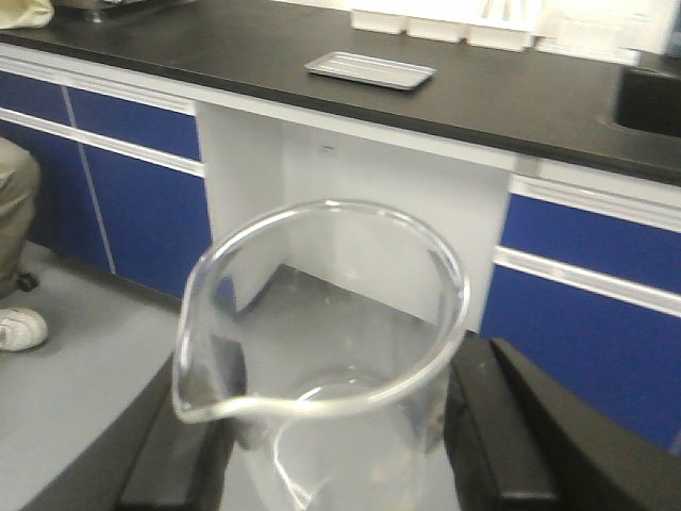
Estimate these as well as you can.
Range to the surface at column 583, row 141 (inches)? ~33.2 in
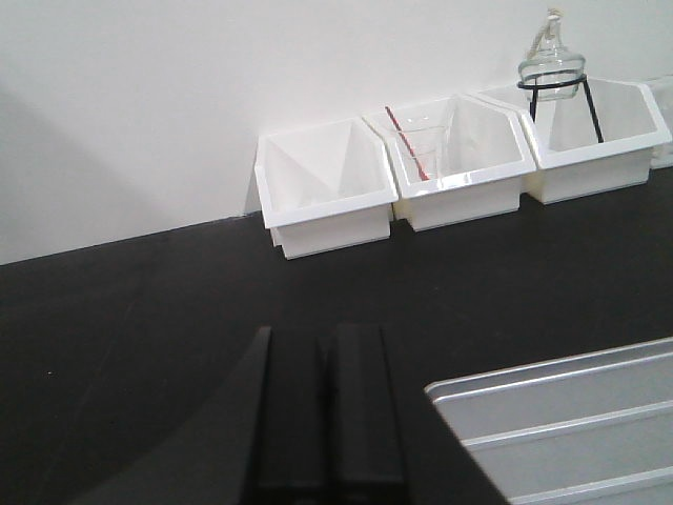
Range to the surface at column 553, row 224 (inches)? ~22.6 in
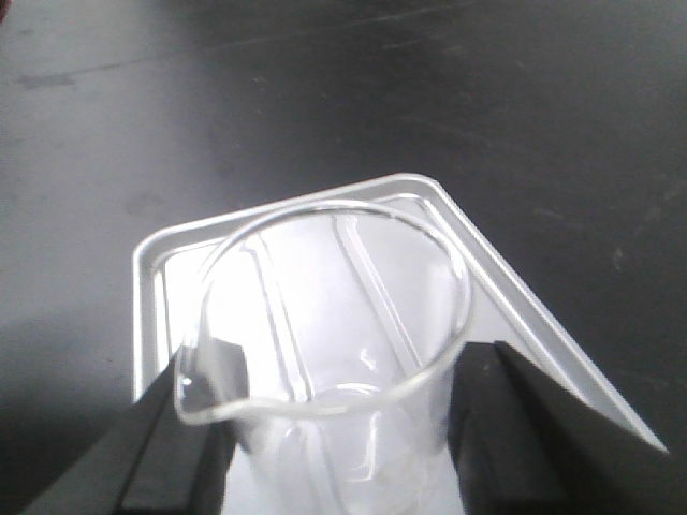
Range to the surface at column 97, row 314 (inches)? ~8.9 in
